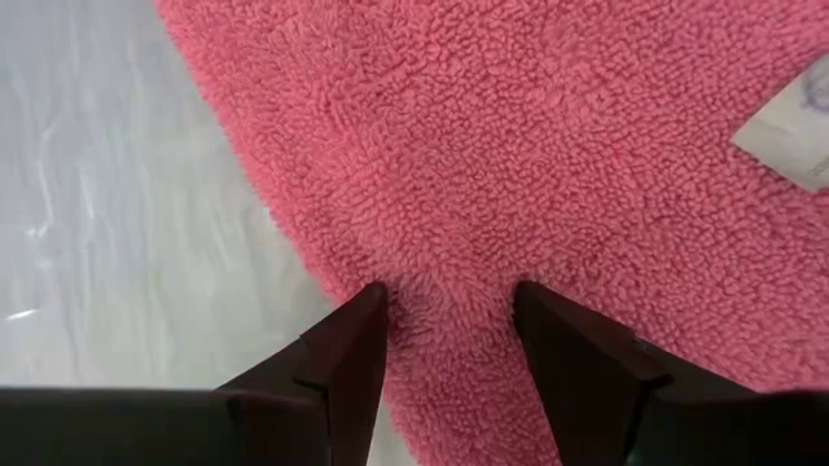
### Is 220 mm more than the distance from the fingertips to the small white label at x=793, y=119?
Yes

